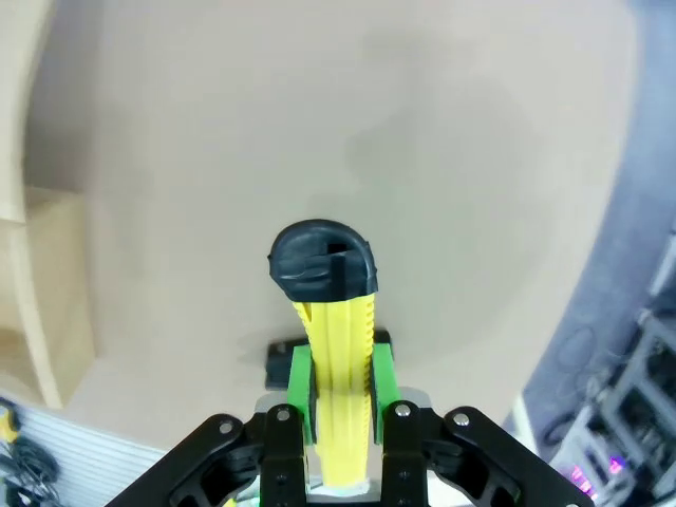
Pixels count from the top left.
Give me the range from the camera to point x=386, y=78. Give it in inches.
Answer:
10.2
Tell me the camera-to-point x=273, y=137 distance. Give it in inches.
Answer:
10.7
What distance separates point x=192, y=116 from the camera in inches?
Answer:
10.2
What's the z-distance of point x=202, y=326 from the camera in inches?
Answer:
13.2
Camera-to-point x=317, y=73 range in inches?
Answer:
10.0
